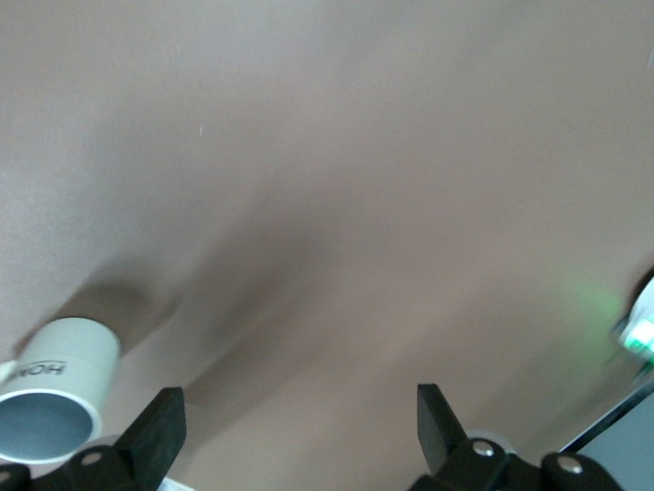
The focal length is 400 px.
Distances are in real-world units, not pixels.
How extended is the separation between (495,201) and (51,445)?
1.532 feet

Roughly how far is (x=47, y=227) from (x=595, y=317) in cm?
66.1

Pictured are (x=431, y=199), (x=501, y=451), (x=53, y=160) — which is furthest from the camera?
(x=431, y=199)

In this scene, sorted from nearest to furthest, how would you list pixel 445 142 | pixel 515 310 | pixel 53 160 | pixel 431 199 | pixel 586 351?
pixel 53 160, pixel 445 142, pixel 431 199, pixel 515 310, pixel 586 351

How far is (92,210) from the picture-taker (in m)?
0.331

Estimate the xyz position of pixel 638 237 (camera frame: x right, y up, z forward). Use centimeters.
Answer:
(39.5, 1.2, 50.1)

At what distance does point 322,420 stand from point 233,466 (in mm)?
132

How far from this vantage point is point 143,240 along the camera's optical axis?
0.354 m

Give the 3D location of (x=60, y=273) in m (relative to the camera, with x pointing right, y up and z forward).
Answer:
(-0.240, -0.024, 0.350)

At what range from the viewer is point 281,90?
1.061ft

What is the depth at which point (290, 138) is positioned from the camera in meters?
0.343

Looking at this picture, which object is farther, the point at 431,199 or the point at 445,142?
the point at 431,199

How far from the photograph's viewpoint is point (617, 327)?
573mm

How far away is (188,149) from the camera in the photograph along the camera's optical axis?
328 millimetres

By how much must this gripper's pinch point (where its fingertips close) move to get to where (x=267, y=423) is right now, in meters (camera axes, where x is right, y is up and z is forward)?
(-0.068, -0.163, 0.333)

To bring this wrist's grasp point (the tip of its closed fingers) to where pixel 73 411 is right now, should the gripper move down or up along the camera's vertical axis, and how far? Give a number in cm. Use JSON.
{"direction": "down", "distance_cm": 7.8}

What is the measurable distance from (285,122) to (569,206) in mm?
338

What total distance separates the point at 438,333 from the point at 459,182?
197 millimetres

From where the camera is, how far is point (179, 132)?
12.60 inches

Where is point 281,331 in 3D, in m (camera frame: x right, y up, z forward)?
(-0.053, -0.093, 0.436)

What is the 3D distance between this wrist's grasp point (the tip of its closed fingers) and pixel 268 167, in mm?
231

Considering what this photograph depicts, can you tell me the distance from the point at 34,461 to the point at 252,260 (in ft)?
0.778

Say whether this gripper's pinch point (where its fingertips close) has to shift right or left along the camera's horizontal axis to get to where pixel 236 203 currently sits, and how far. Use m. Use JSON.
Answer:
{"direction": "left", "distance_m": 0.073}

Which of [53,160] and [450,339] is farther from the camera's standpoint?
[450,339]

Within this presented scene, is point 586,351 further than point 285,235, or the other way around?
point 586,351

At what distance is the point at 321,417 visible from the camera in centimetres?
51.6

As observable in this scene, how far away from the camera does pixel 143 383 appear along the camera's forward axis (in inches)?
16.67
